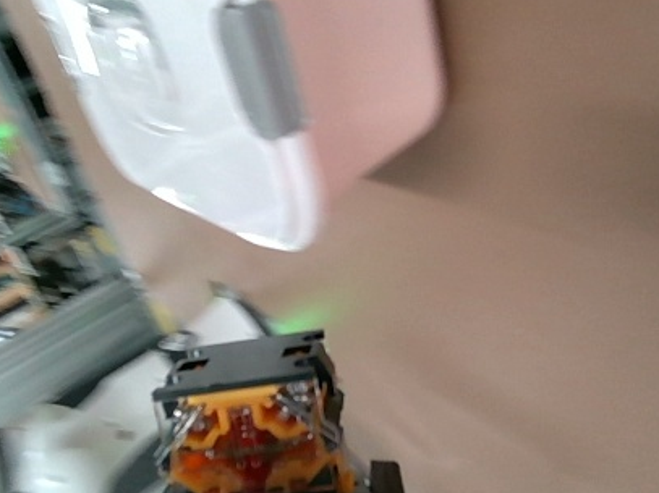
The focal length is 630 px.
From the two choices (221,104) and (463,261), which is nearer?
(221,104)

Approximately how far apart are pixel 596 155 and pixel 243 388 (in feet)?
0.969

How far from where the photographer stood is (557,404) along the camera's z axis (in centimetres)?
48.3

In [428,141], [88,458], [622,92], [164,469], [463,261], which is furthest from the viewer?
[88,458]

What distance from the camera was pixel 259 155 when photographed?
35.7cm

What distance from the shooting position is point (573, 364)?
447mm

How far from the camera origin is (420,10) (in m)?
0.386

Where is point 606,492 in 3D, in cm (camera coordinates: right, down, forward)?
(22.0, 19.6, 48.7)

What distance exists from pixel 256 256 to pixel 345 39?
53.0 centimetres

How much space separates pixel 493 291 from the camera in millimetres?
481

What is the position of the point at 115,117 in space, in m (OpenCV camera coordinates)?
(-0.174, -0.105, 0.513)

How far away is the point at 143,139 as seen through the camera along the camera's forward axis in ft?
1.602

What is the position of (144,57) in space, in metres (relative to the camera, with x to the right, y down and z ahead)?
(-0.118, -0.121, 0.405)

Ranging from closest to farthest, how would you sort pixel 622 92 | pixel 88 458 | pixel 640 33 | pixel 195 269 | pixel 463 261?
pixel 640 33 → pixel 622 92 → pixel 463 261 → pixel 88 458 → pixel 195 269

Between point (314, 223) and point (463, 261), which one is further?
point (463, 261)

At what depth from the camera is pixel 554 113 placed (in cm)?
36.1

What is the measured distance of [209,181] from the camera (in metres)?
0.434

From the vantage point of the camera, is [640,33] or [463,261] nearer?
[640,33]

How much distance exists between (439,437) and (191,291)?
0.674 m

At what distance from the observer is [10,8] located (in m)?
1.250

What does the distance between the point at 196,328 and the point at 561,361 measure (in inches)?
26.68

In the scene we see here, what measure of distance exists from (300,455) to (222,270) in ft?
2.927

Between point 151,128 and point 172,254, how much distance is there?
77.1cm
